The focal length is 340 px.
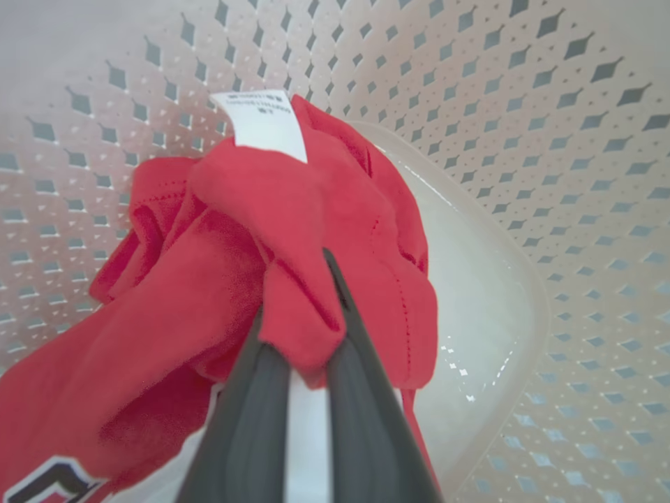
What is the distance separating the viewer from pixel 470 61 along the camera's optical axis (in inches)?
6.11

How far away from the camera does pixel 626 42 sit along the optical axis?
12.3 centimetres

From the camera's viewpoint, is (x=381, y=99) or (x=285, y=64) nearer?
(x=285, y=64)

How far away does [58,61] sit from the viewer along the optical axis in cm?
7.3

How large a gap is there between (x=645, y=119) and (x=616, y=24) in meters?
0.036

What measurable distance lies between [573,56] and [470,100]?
45 mm

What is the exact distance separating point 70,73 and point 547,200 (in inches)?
7.80

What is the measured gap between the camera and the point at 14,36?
0.201 ft

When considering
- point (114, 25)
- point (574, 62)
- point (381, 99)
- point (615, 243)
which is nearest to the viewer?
point (114, 25)

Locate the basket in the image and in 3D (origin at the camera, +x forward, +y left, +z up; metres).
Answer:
(583, 140), at (0.151, -0.104, 0.047)

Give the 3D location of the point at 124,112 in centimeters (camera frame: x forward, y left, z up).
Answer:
(9.9, 6.7, 4.4)

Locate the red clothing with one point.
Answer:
(199, 315)

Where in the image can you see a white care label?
(265,121)

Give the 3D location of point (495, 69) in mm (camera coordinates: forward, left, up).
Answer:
(153, -70, 80)

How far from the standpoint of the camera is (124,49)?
0.085 meters

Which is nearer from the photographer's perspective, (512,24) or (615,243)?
(512,24)

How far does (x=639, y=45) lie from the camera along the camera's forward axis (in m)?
0.121

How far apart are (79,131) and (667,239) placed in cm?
21.4

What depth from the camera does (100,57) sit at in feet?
0.265

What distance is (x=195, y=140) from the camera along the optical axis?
0.133 m
